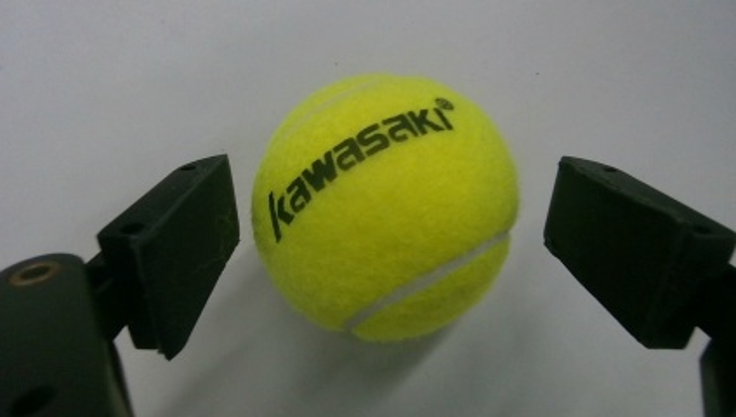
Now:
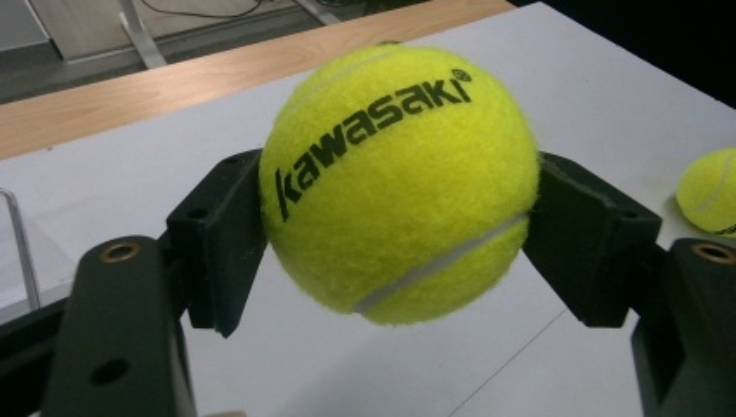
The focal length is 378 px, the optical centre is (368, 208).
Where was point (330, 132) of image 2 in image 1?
moved
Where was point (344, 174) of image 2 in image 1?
moved
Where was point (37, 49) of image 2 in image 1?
out of view
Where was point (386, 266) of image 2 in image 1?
moved
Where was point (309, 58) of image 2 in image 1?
out of view
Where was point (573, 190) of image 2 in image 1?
on the gripper
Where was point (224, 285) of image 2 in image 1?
on the gripper
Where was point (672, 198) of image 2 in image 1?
out of view
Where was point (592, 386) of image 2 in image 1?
out of view
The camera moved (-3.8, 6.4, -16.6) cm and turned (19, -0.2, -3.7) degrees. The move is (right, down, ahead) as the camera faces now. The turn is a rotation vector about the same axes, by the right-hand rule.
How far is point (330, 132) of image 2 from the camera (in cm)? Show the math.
In image 1: it moved, so can't triangulate
Depth ≈ 6.4 cm
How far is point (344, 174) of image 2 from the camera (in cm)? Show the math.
In image 1: it moved, so can't triangulate
Depth ≈ 6.2 cm
